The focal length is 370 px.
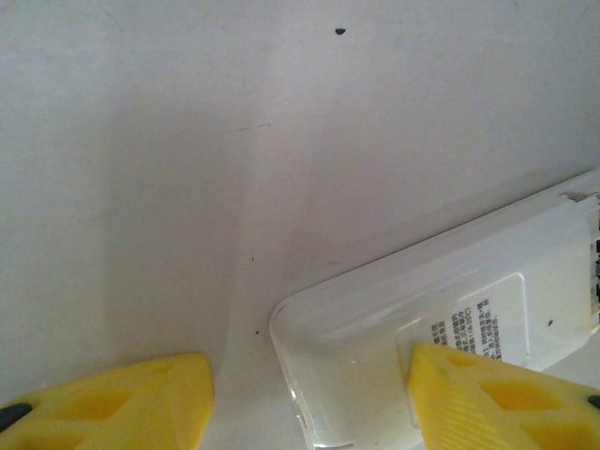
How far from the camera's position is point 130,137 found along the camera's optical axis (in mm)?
75

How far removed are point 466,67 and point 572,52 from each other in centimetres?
4.2

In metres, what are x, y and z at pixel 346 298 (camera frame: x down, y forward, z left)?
(0.018, 0.087, -0.011)

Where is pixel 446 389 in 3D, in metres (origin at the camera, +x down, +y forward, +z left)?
(0.033, 0.072, -0.029)

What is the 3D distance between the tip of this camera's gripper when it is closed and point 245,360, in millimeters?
16

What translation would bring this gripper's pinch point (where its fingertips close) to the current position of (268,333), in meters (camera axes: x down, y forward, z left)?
(-0.007, 0.001, 0.010)

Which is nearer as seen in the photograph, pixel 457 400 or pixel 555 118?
pixel 457 400

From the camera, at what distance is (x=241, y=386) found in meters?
0.095

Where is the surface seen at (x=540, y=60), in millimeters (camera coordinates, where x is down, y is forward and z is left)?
(-49, 109, -72)

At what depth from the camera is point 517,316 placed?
0.329 feet

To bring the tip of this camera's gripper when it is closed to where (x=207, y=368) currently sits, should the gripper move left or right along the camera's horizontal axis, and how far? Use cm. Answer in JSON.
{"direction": "left", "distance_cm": 2.5}

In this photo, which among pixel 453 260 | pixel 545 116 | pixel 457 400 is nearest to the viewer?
pixel 457 400

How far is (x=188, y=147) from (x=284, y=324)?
0.151 feet

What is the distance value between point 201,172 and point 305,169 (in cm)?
2.5

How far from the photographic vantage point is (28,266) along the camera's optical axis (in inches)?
2.88

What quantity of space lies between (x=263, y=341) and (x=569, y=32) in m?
0.128

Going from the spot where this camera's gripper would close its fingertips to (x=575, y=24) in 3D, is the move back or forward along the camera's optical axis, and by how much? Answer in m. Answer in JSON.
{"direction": "forward", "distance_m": 0.018}

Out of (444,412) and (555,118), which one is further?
(555,118)

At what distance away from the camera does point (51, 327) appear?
7.7 cm

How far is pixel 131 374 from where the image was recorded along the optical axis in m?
0.074

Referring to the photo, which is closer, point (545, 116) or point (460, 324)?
point (460, 324)

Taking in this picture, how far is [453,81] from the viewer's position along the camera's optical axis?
0.100 meters

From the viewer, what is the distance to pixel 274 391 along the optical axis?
98mm

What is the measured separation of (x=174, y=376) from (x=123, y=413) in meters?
0.015

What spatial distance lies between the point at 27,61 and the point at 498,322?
0.398 ft

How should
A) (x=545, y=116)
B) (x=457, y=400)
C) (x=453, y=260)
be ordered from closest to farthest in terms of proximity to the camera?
1. (x=457, y=400)
2. (x=453, y=260)
3. (x=545, y=116)

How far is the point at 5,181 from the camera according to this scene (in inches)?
2.72
